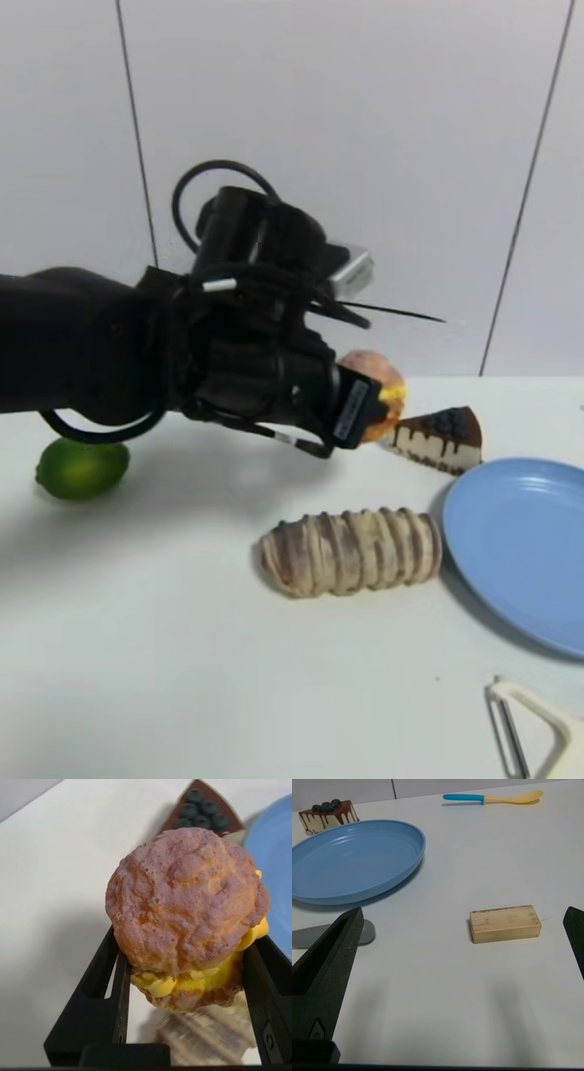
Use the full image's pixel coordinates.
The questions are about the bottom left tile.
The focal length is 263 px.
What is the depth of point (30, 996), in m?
0.231
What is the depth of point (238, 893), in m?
0.093
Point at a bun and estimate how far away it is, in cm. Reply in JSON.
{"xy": [185, 904], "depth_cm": 9.1}
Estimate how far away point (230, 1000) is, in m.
0.120
